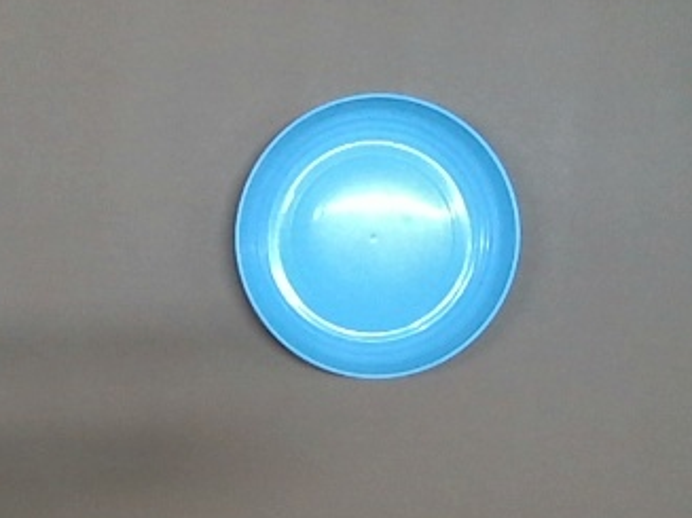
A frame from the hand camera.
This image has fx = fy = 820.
What depth would a depth sensor at the camera report for pixel (642,345)? Answer in mm. Leave out the unit.
619
does the camera sit more than 1200 millimeters from pixel (233,102)
no
what is distance between pixel (233,102) and pixel (396,485)
Answer in mm. Leave out the unit.
303
Using depth, how far is pixel (682,100) from pixel (470,438)? Answer in mm. Leave out the unit.
286
How far apart, point to point, are pixel (409,22) and pixel (68,132)? Answer in mm. Leave out the unit.
256
Depth of pixel (396,485) from the viewer? Answer in mm. Leave out the unit.
602
how far away is pixel (682,100) from the camera in this shot
Answer in mm. Leave out the unit.
620
What depth does the camera see pixel (470,438) at? Answer in mm. Leave out the unit.
607
